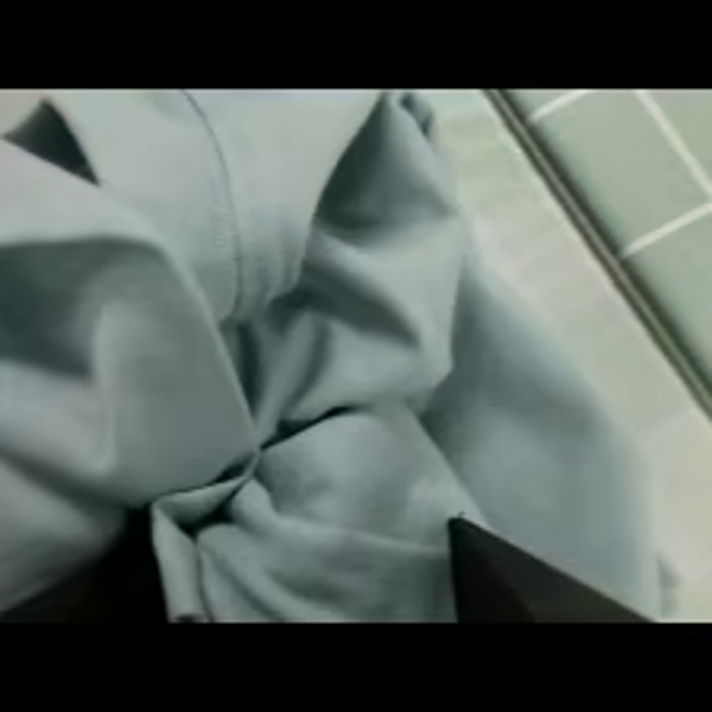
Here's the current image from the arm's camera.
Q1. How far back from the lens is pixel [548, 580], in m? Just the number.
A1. 0.154

